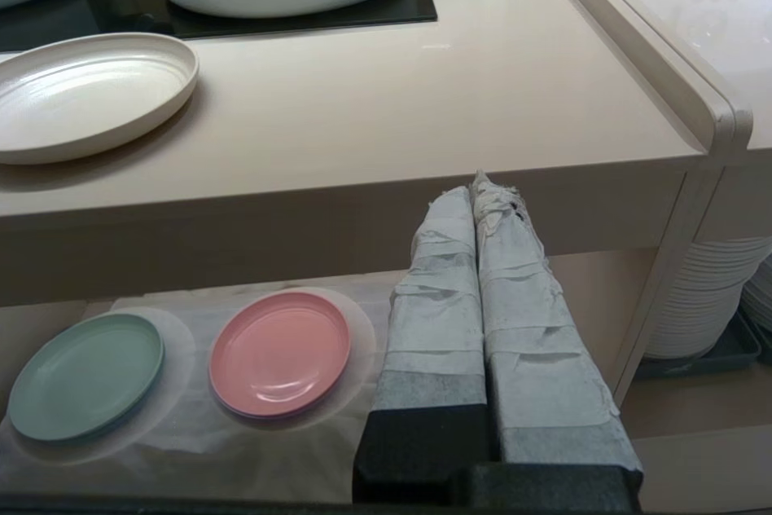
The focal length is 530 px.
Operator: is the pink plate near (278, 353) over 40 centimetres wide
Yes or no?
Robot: No
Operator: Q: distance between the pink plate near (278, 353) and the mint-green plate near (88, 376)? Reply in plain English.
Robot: Around 26.7 centimetres.
